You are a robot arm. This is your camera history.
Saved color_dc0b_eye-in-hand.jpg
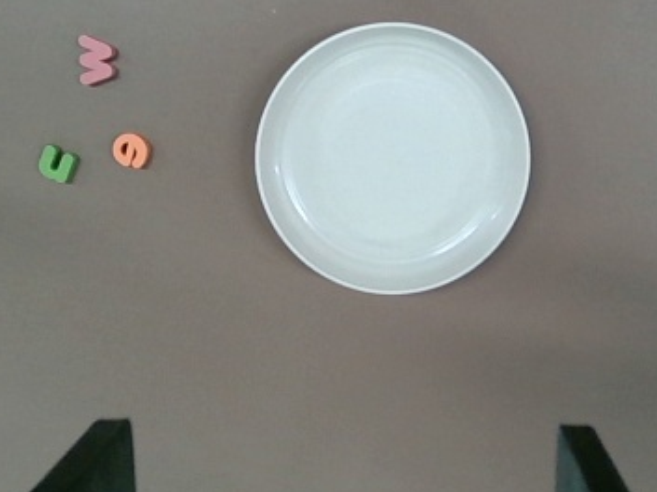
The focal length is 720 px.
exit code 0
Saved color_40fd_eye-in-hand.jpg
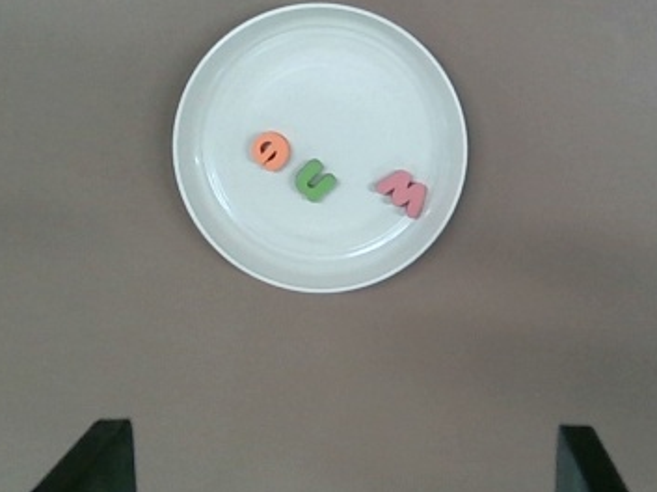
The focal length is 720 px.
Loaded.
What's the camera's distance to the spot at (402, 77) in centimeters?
48.4 cm
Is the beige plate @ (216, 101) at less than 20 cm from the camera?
no
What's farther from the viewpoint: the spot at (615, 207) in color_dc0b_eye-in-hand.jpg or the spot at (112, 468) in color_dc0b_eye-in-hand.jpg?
the spot at (615, 207) in color_dc0b_eye-in-hand.jpg
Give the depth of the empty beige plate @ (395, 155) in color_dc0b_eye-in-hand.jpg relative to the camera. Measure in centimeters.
53.3 cm
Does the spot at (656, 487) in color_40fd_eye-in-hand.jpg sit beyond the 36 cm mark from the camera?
yes
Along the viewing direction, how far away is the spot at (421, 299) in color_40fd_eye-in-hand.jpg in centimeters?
54.1 cm
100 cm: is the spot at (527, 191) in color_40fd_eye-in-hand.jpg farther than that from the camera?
no
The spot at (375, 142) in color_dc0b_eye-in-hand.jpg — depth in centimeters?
53.2 cm
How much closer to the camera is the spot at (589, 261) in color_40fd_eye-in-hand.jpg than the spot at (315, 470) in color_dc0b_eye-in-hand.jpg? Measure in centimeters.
9.0 cm
